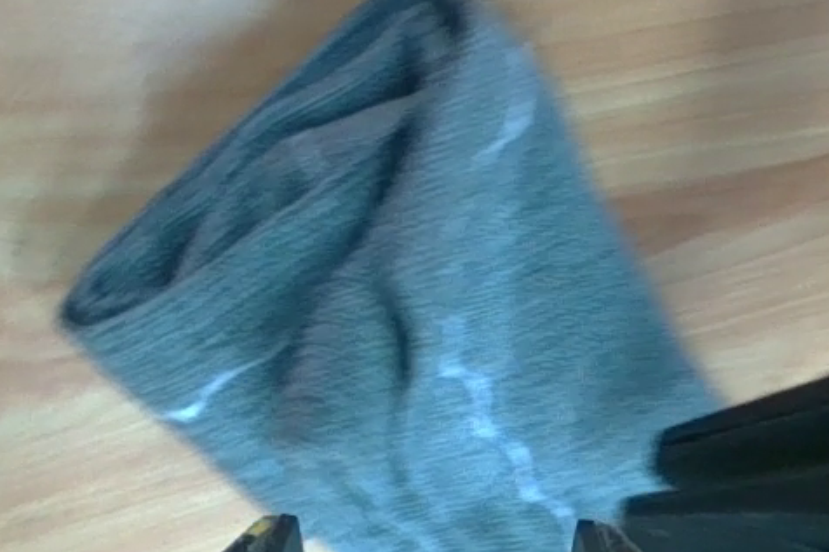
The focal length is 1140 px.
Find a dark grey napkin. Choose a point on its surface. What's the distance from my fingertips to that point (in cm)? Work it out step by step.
Where the fingertips would meet: pixel (435, 549), depth ≈ 14.9 cm
Dark grey napkin: pixel (366, 303), depth ≈ 21.2 cm
Forward = object depth − fingertip depth = 21.2 − 14.9 = 6.3 cm
Right of the fingertips ≈ -1.3 cm
Down from the fingertips ≈ -3.8 cm
Straight-line distance = √(forward² + right² + down²) = √(6.3² + (-1.3)² + (-3.8)²) = 7.5 cm
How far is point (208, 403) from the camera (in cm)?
21.2
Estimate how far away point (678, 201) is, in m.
0.26
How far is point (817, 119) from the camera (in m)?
0.26
